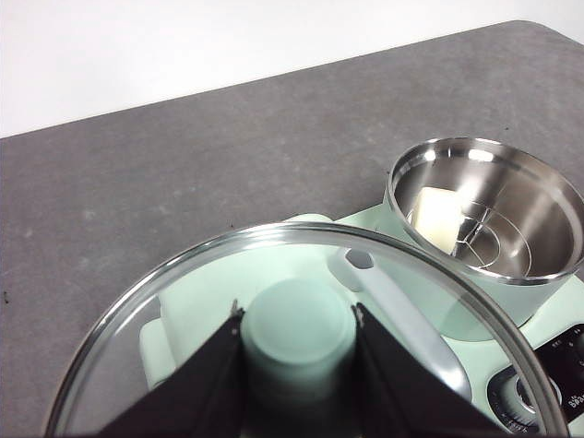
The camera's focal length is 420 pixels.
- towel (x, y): towel not visible
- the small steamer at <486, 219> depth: 40cm
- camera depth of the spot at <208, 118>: 63cm
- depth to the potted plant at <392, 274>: not in view
